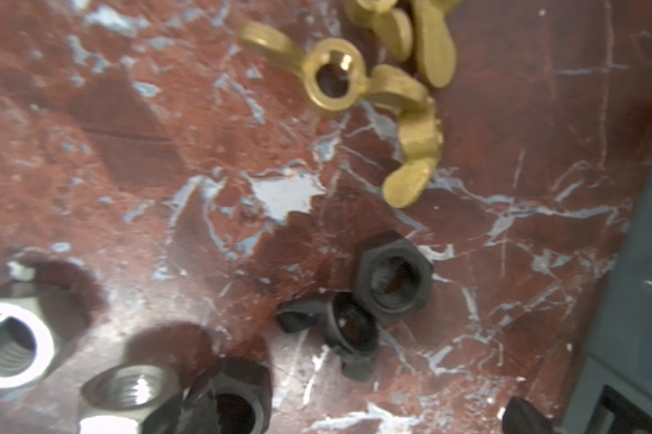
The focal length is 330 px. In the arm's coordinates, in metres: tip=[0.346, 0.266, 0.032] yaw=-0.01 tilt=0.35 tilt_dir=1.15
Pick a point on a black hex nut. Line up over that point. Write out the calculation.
Black hex nut: at (392, 276)
Spot straight below the gripper: (345, 373)
Error right in the image ≈ 0.016 m
Error up in the image ≈ 0.032 m
Image right, in the arm's axes = (cos(yaw), sin(yaw)) = (cos(-0.01), sin(-0.01)) = (1.000, -0.010)
Image up, in the arm's axes = (-sin(yaw), cos(yaw)) = (0.010, 1.000)
Move = error right × image right + error up × image up = 0.016 × (1.000, -0.010) + 0.032 × (0.010, 1.000) = (0.016, 0.032) m
Target = tip + move = (0.346, 0.266) + (0.016, 0.032) = (0.362, 0.298) m
Length of the move = √(0.016² + 0.032²) = 0.036 m
Already lined up (within 0.02 m)? 0.036 ≥ 0.02, so no
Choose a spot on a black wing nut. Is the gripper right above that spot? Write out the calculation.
Black wing nut: at (346, 331)
Spot straight below the gripper: (345, 373)
Error right in the image ≈ 0.000 m
Error up in the image ≈ 0.017 m
Image right, in the arm's axes = (cos(yaw), sin(yaw)) = (cos(-0.01), sin(-0.01)) = (1.000, -0.010)
Image up, in the arm's axes = (-sin(yaw), cos(yaw)) = (0.010, 1.000)
Move = error right × image right + error up × image up = 0.000 × (1.000, -0.010) + 0.017 × (0.010, 1.000) = (0.000, 0.017) m
Target = tip + move = (0.346, 0.266) + (0.000, 0.017) = (0.346, 0.283) m
Length of the move = √(0.000² + 0.017²) = 0.017 m
Lined up (within 0.02 m)? 0.017 < 0.02, so yes
